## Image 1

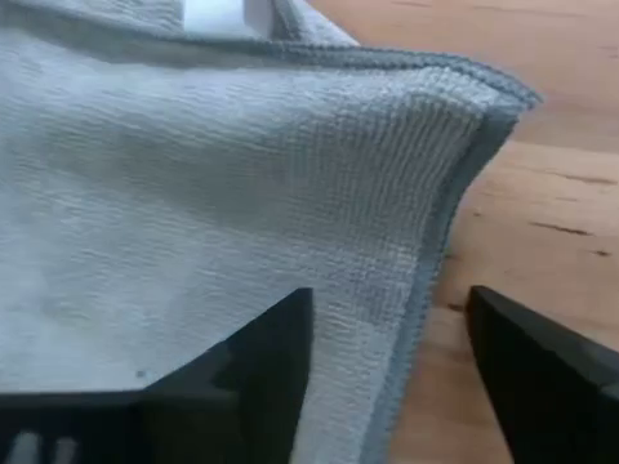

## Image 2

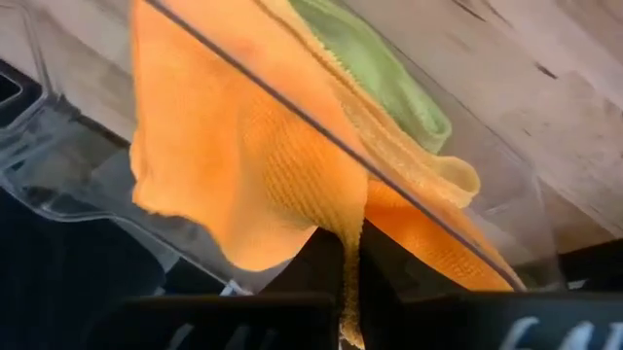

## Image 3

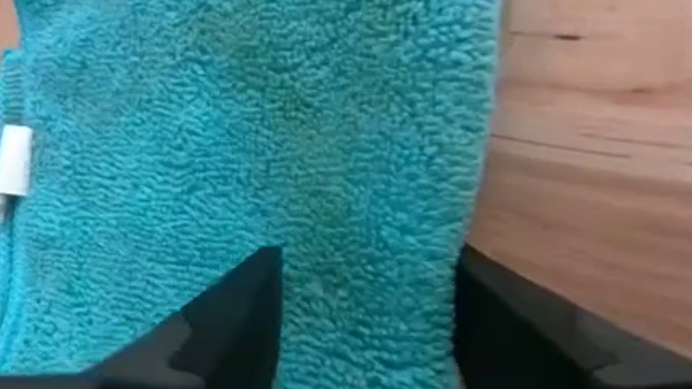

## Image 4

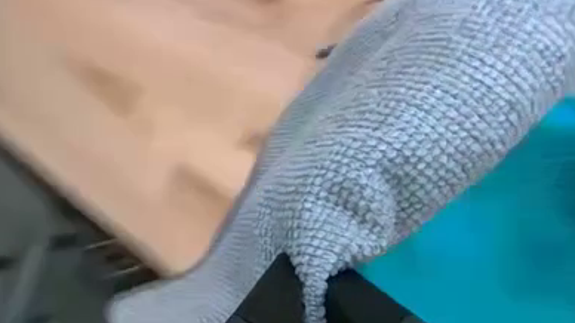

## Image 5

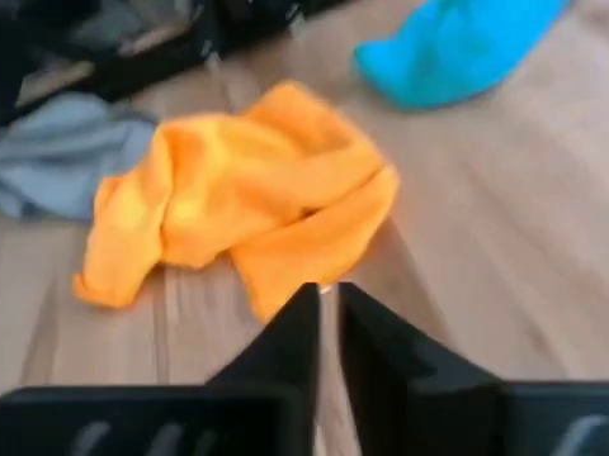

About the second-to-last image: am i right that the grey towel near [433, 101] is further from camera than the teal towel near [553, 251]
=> nope
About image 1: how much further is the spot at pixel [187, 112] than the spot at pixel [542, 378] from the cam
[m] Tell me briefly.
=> Close to 0.054m.
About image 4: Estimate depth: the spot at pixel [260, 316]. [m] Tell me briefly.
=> Its depth is about 0.072m.
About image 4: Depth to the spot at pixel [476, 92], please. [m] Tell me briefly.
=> Depth: 0.103m.
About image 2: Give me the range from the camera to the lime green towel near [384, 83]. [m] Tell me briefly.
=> I'd say 0.155m.
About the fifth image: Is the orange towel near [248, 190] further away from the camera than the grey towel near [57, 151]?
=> nope
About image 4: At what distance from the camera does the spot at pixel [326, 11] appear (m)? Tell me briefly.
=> About 0.360m from the camera.
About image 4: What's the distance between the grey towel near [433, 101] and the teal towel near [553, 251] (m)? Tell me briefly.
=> Best guess: 0.193m.
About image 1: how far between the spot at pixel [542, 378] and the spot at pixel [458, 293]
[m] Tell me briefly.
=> That's roughly 0.045m.
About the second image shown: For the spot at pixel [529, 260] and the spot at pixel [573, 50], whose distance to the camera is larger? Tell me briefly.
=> The more distant is the spot at pixel [529, 260].
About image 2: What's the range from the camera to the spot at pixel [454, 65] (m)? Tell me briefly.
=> 0.147m or so.
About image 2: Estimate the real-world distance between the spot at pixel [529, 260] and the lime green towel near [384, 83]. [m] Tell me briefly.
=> The distance is about 0.166m.
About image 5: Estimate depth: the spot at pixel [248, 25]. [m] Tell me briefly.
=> I'd say 0.484m.
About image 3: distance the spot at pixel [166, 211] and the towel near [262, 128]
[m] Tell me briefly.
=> 0.034m or so.
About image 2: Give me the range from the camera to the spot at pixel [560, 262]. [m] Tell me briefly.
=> Depth: 0.203m.
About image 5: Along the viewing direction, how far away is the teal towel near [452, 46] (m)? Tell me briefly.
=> Close to 0.356m.
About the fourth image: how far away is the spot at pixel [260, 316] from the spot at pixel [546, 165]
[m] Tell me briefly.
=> About 0.231m, straight-line.
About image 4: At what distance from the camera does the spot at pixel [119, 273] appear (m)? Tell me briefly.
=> About 0.390m from the camera.
